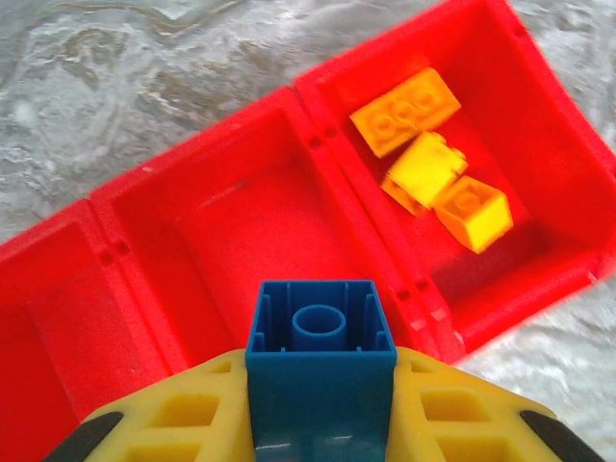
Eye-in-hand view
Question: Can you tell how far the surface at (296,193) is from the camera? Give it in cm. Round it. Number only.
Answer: 26

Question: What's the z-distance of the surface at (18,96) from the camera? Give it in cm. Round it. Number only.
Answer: 29

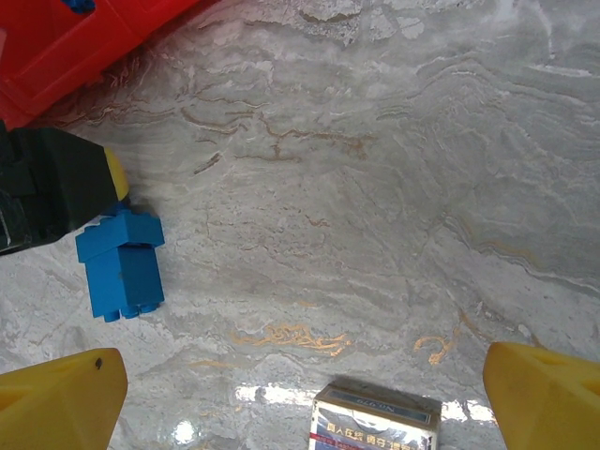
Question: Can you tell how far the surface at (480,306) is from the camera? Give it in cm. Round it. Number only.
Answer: 17

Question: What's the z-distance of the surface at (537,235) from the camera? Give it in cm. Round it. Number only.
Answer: 17

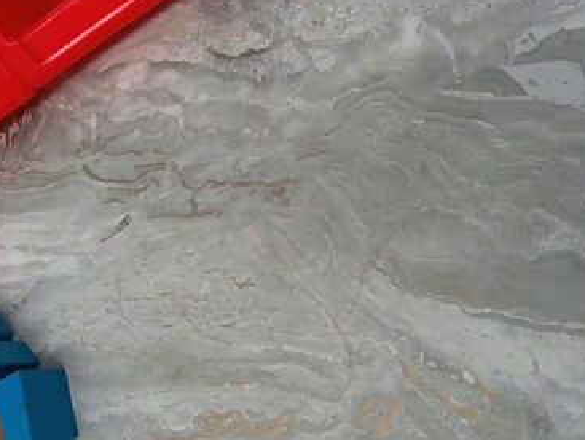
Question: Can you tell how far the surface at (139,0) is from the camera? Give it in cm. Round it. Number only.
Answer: 33

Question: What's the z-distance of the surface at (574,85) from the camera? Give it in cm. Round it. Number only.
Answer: 26

